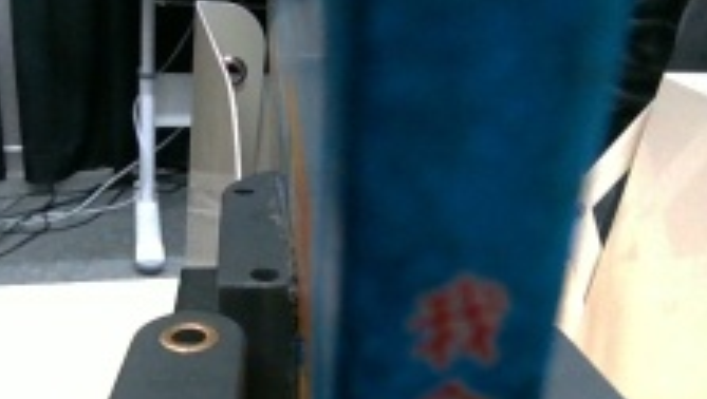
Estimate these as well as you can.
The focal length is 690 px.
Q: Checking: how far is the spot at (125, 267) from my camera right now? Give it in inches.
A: Approximately 63.3 inches
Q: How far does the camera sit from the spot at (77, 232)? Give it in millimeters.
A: Approximately 1723 millimeters
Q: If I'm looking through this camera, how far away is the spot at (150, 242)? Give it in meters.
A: Approximately 1.649 meters
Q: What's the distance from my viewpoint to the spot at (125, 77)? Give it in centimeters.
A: Approximately 186.8 centimeters
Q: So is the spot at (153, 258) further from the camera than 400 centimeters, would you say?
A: No
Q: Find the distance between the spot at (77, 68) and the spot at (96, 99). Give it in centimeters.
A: Approximately 11.4 centimeters
